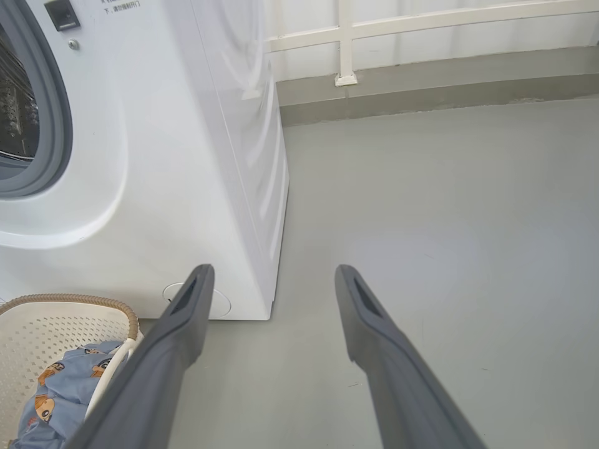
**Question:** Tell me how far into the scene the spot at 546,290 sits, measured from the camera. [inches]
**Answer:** Looks like 19.6 in.

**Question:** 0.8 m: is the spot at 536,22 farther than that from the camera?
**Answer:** Yes

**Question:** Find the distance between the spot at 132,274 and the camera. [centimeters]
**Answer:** 41.5 cm, roughly.

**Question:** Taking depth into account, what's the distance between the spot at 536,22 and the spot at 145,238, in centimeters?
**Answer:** I get 126.3 cm.

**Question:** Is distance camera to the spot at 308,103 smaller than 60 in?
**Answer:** Yes

